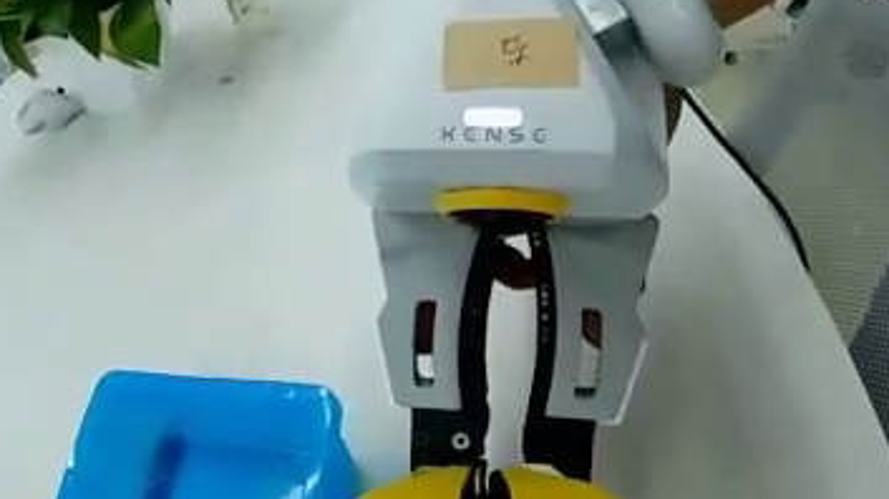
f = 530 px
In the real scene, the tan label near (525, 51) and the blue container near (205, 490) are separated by twenty-three centimetres, point to point.
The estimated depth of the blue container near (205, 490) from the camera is twenty centimetres.
